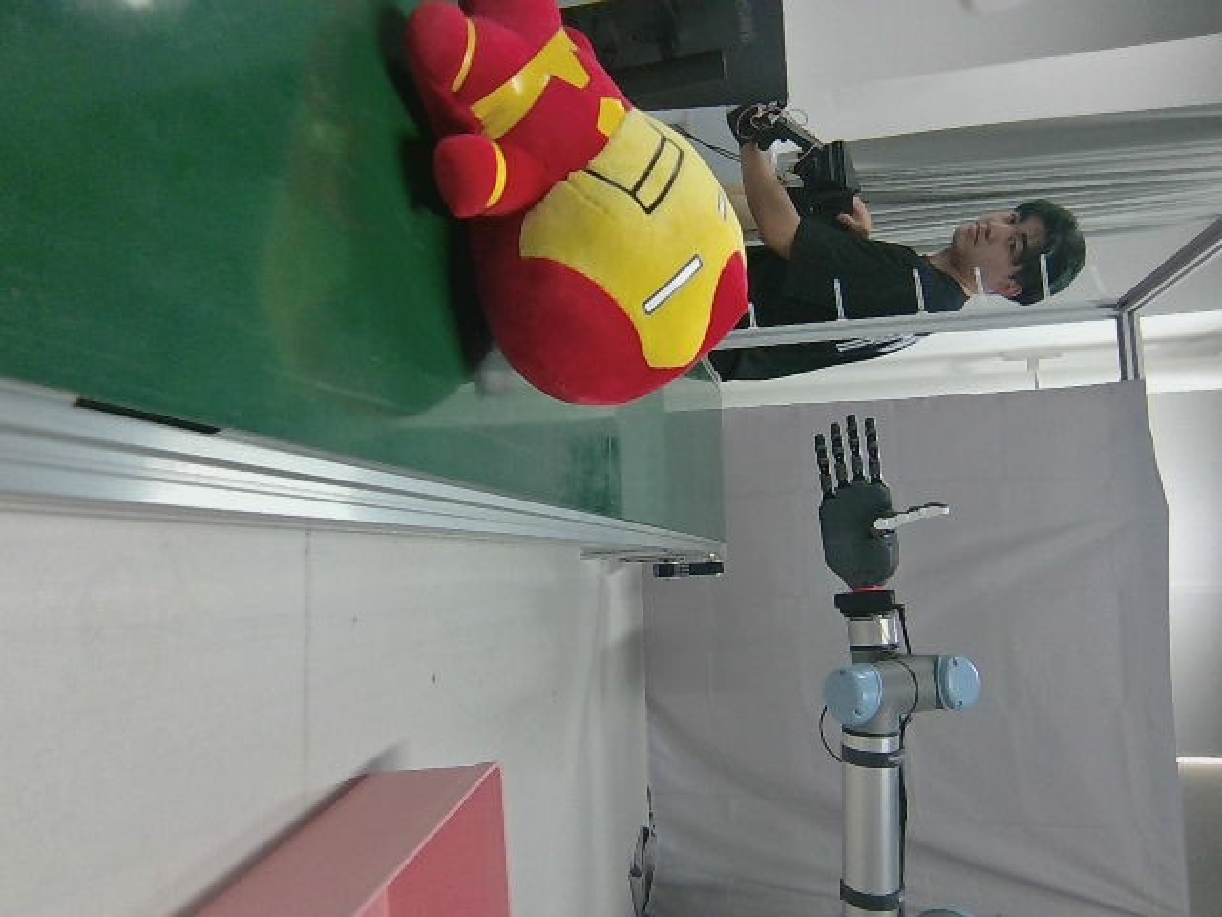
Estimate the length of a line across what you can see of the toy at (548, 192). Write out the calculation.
True size ~ 10.1 cm
Endpoints: (470, 222), (684, 142)
Size in the image = sqrt((684 - 470)**2 + (222 - 142)**2) = 228 px
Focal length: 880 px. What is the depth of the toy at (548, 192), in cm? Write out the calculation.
Distance from the camera = focal length * true size / size in the image = 880 * 10.1 / 228 = 39.0 cm
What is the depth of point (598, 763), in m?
1.346
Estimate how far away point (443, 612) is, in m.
0.828
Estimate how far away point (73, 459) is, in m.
0.177
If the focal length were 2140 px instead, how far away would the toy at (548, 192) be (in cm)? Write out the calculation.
Distance from the camera = focal length * true size / size in the image = 2140 * 10.1 / 228 = 94.8 cm
